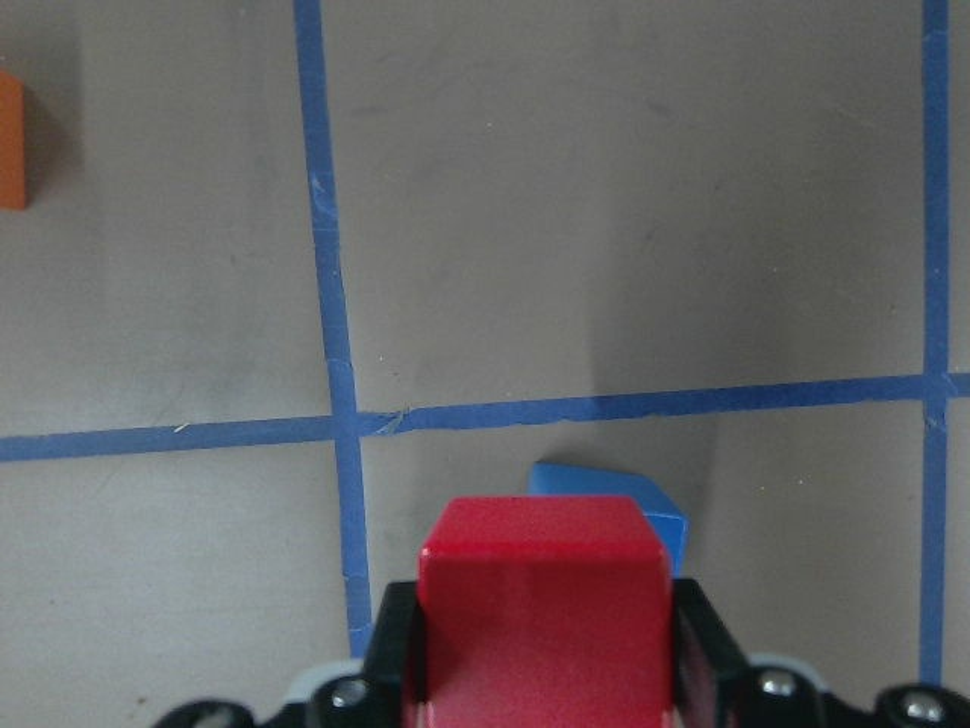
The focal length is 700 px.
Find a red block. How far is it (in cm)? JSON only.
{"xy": [543, 592], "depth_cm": 14.1}
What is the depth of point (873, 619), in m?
0.292
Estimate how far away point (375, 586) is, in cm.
28.5
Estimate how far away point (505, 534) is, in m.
0.151
